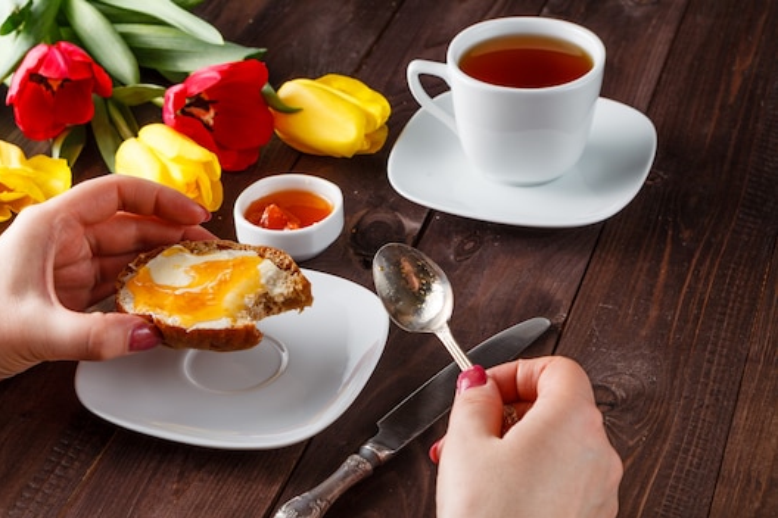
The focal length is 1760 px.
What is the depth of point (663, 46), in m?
1.039
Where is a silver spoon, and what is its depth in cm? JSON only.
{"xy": [416, 295], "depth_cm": 84.9}
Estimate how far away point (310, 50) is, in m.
1.056
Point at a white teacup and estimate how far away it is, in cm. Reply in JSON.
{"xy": [514, 105], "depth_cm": 87.8}
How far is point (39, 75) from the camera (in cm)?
94.7
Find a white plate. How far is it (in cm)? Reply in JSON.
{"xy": [251, 377], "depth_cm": 82.4}
